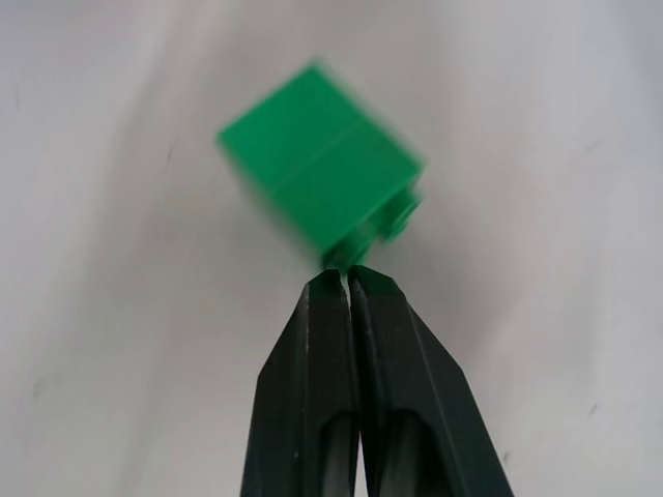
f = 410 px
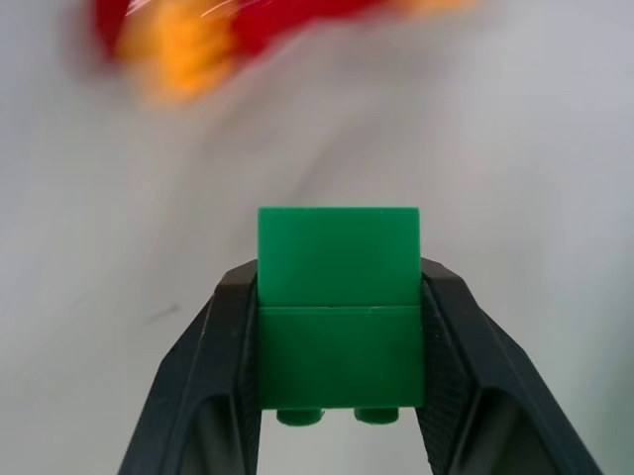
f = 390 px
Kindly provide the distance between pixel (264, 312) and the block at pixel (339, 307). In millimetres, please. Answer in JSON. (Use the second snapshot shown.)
{"estimate_mm": 15}

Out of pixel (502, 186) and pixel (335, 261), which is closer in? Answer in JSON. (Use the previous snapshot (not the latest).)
{"estimate": "pixel (335, 261)"}

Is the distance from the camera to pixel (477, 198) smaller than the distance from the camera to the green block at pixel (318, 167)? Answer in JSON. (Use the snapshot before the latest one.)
{"estimate": false}

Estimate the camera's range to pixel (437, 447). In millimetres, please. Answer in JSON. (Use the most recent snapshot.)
{"estimate_mm": 70}

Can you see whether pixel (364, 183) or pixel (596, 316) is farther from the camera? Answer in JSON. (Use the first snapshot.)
{"estimate": "pixel (596, 316)"}

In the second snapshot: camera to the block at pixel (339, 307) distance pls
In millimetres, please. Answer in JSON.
{"estimate_mm": 76}

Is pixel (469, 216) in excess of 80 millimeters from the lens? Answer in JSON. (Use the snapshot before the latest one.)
{"estimate": true}

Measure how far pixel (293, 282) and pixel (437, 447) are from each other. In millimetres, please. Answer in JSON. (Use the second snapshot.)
{"estimate_mm": 40}

